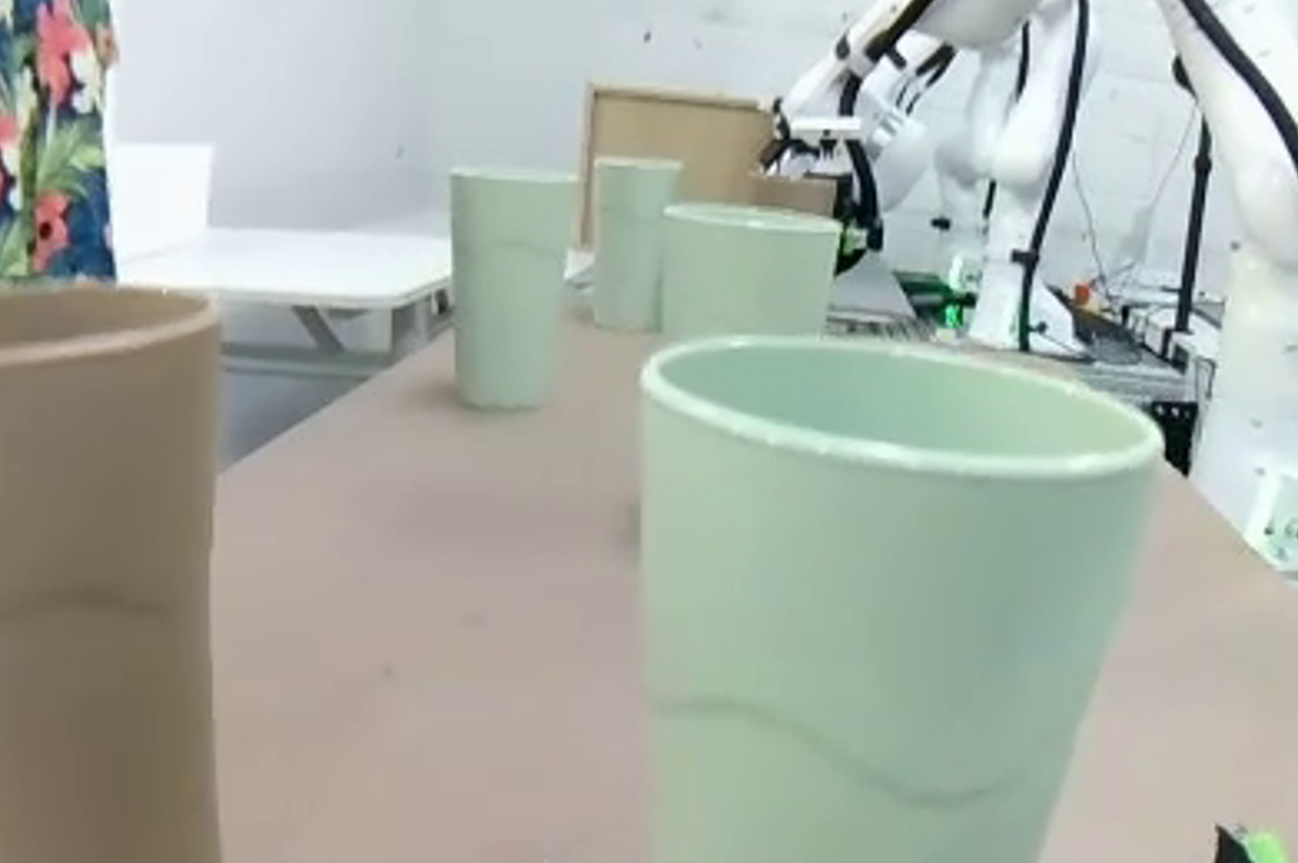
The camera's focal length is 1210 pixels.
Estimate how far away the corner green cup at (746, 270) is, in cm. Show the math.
Actual size ~ 8.0 cm
Opposite edges: (665, 270), (834, 270)
Apparent size = 834 - 665 = 169 px
Depth = focal length * actual size / apparent size = 1210 * 8.0 / 169 = 57.3 cm
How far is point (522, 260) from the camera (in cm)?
77.9
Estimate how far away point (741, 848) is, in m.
0.195
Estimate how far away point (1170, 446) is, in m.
2.260
